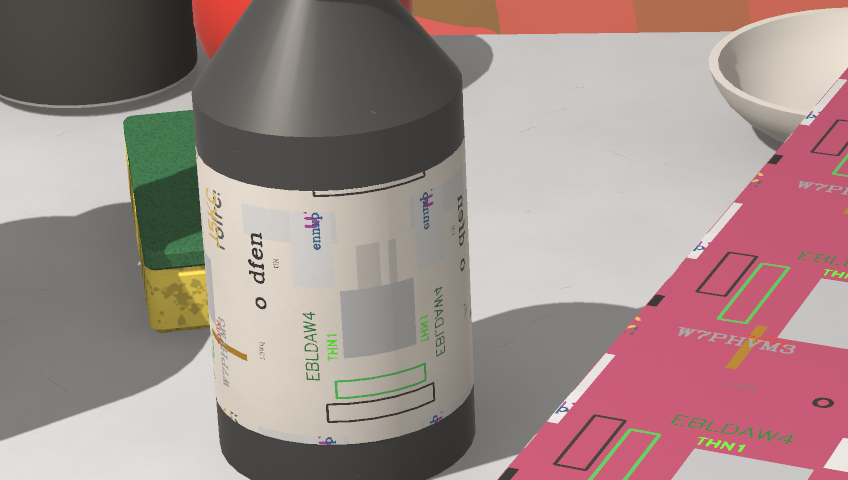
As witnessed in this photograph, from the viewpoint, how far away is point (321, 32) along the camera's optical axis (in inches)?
27.19

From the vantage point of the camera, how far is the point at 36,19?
948mm

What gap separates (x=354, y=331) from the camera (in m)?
0.71

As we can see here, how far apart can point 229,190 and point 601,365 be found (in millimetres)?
105

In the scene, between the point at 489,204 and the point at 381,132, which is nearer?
the point at 381,132

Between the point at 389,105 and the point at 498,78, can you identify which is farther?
the point at 498,78

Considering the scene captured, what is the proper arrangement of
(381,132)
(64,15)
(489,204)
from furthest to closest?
1. (64,15)
2. (489,204)
3. (381,132)

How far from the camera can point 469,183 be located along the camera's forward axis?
2.955ft

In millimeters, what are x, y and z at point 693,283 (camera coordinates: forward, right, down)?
(698, 65, 10)

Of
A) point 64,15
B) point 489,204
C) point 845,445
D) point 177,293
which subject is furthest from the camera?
point 64,15

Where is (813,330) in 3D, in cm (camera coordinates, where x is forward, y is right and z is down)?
(67.2, 9.1, 2.1)

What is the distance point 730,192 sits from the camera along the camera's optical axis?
34.89 inches

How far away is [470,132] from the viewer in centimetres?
93.8

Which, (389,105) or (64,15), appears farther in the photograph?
(64,15)

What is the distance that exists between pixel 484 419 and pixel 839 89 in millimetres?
141

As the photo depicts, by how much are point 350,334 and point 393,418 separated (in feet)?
0.09

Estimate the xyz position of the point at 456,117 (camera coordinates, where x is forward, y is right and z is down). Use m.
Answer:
(0.708, 0.008, -0.030)

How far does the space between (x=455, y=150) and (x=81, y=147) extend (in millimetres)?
258

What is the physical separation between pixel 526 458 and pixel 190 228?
0.714ft

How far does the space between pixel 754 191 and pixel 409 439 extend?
0.362 ft

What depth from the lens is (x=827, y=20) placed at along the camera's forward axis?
957 millimetres

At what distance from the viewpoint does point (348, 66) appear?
0.69 metres

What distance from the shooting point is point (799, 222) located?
72.7 centimetres
